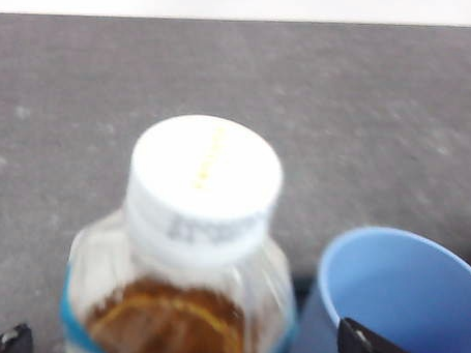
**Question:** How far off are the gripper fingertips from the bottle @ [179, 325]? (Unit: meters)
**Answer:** 0.009

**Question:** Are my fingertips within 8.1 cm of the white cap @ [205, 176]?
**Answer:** yes

